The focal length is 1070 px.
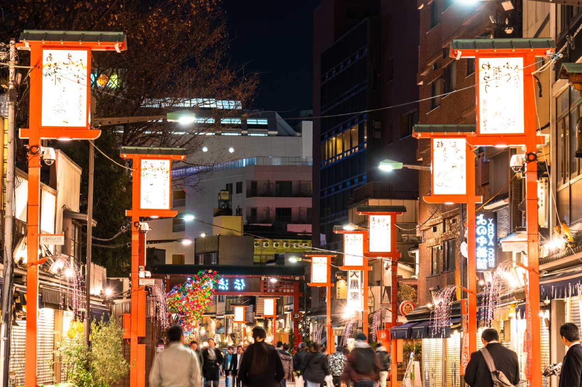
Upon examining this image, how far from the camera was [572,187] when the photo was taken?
88.5 feet

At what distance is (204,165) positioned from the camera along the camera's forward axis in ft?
169

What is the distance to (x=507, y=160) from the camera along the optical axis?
37.1 metres

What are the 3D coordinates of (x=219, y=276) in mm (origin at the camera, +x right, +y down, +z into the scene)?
(-5135, 5929, 76612)

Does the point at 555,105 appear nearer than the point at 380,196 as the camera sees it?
Yes

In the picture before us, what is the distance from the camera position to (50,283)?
30.2 meters

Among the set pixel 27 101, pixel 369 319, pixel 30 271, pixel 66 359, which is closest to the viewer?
pixel 30 271

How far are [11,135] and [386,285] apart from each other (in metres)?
42.2

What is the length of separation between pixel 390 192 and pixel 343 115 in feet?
41.2

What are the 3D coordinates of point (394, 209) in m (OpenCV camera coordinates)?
(4.37, 0.67, 45.12)

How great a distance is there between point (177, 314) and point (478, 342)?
25810 millimetres

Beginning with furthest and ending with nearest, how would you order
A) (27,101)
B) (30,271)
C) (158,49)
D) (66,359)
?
(158,49), (27,101), (66,359), (30,271)

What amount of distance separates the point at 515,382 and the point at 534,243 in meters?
9.29

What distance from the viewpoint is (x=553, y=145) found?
29.2 meters

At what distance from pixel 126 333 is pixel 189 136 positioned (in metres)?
13.0

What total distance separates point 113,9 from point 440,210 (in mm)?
19524

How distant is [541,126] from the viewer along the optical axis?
30.7 metres

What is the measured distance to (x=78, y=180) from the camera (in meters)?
38.8

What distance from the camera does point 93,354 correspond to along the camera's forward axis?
29.1 meters

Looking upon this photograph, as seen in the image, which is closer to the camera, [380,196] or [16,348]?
[16,348]

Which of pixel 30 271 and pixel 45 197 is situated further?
pixel 45 197

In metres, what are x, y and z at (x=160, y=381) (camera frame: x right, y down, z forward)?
(-1.86, 2.67, 15.17)

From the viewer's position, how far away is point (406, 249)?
64261mm
